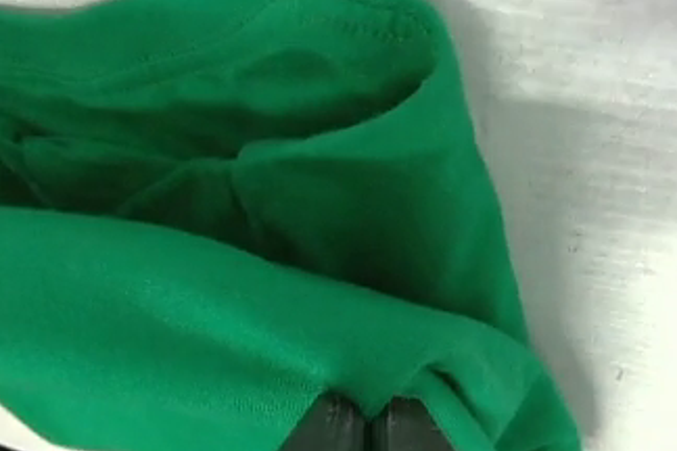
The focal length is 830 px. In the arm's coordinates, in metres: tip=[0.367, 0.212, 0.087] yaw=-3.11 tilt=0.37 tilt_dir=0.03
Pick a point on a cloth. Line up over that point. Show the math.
Cloth: pixel (216, 211)
Going straight down, the gripper lands at: (452, 190)
Gap right in the image ≈ -0.063 m
Gap up in the image ≈ -0.029 m
Image right, in the arm's axes = (cos(yaw), sin(yaw)) = (cos(-3.11), sin(-3.11)) = (-1.000, -0.032)
Image up, in the arm's axes = (-sin(yaw), cos(yaw)) = (0.032, -1.000)
Move = gap right · image right + gap up · image up = -0.063 · (-1.000, -0.032) + (-0.029) · (0.032, -1.000) = (0.062, 0.031) m
New position = tip + move = (0.367, 0.212) + (0.062, 0.031) = (0.429, 0.243) m
Length of the move = √(0.062² + 0.031²) = 0.069 m
Lined up before the move (within 0.02 m)? 0.069 ≥ 0.02, so no
